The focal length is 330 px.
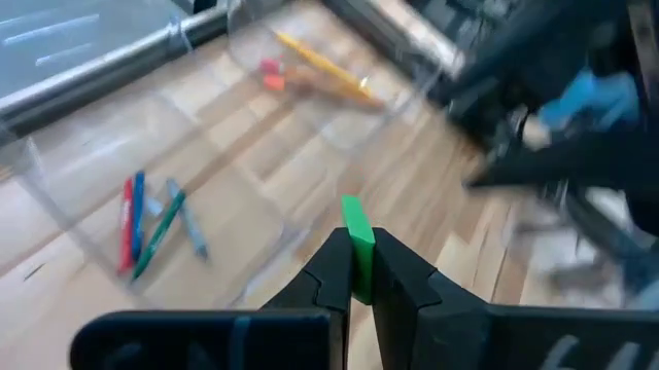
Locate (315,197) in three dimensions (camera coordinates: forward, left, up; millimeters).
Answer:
(394, 19, -12)

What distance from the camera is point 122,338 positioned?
0.04m

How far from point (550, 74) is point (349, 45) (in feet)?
0.97

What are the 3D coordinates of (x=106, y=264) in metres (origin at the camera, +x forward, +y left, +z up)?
(0.284, 0.194, -0.066)

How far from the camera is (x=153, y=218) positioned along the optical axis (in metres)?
0.31

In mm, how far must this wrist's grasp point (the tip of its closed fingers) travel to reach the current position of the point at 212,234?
257

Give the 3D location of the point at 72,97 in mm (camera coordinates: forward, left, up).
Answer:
(321, 253, 89)

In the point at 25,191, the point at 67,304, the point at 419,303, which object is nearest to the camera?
the point at 419,303

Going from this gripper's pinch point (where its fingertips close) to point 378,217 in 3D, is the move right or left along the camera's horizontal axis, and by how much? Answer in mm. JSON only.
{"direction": "right", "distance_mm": 48}

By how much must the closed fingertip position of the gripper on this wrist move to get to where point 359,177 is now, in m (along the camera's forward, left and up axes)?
(0.323, -0.026, 0.033)

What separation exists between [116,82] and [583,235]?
0.72 metres

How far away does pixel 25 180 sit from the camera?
28.8cm

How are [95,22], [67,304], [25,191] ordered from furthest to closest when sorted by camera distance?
[95,22], [25,191], [67,304]

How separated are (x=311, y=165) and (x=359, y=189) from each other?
69 millimetres

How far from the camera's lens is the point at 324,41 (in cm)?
51.9

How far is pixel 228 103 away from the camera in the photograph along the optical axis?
1.324 ft

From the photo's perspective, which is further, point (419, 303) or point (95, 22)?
point (95, 22)

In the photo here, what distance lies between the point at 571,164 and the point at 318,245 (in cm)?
27.2

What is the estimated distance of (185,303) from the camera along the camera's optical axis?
0.970ft

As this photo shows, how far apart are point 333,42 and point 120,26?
11.35 inches

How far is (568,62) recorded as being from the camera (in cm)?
44.6

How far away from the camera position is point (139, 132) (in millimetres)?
346

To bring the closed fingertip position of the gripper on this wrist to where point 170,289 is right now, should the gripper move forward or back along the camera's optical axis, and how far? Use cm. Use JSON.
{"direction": "forward", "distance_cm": 18.6}

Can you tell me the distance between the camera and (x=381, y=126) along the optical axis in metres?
0.49

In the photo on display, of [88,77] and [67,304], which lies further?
[88,77]

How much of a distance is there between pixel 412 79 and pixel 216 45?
1.038 feet

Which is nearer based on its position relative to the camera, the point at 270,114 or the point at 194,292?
the point at 194,292
